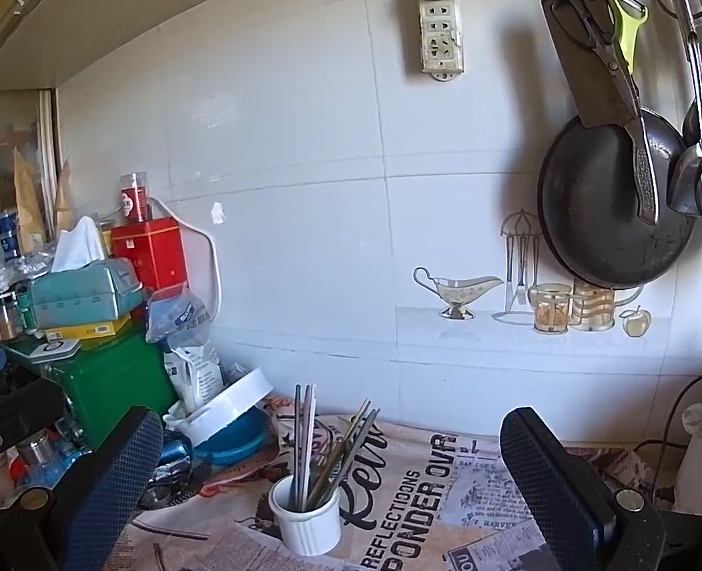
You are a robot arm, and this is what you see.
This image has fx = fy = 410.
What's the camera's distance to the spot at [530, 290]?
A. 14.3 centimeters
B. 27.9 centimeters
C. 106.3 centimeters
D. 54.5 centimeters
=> D. 54.5 centimeters
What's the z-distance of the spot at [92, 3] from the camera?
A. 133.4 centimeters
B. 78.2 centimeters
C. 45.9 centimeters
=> C. 45.9 centimeters
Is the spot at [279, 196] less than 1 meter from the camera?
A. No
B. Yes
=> B. Yes
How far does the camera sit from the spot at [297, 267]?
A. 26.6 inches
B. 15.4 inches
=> A. 26.6 inches
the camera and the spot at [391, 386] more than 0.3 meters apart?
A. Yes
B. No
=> A. Yes
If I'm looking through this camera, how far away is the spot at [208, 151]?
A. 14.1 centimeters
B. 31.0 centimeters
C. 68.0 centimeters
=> C. 68.0 centimeters
